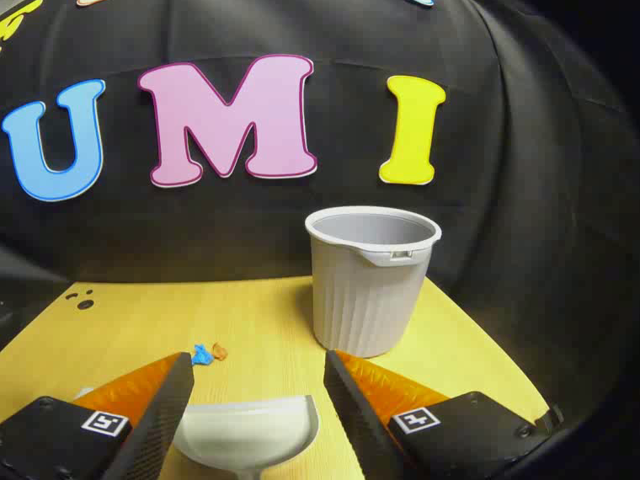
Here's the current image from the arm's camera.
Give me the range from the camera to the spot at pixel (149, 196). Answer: Relative to the camera, the spot at pixel (149, 196) sits at a depth of 0.527 m.
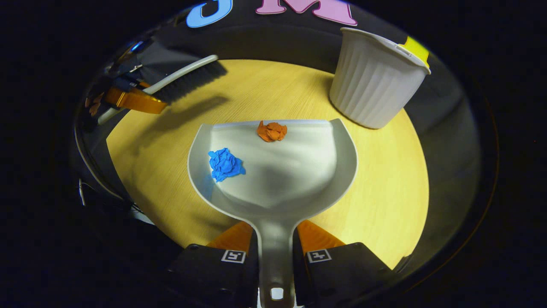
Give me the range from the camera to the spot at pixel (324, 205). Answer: Relative to the camera, the spot at pixel (324, 205) sits at a depth of 0.117 m.
